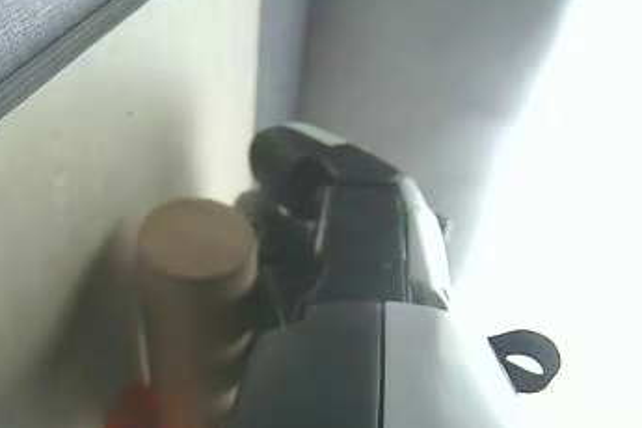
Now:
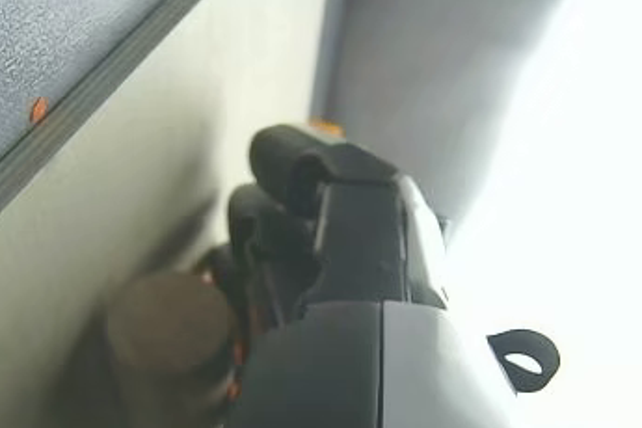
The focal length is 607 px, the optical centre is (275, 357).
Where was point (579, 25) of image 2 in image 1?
[568, 96]
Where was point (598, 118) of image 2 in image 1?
[594, 194]
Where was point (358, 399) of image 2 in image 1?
on the gripper
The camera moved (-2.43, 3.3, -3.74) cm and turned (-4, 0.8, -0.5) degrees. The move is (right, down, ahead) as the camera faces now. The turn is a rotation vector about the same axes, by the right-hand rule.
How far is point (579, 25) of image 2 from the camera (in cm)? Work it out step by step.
In image 1: (568, 96)
Lens distortion: too large to triangulate
Depth ≈ 29.6 cm
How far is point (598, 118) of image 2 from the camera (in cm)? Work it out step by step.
In image 1: (594, 194)
Lens distortion: too large to triangulate
Depth ≈ 33.3 cm
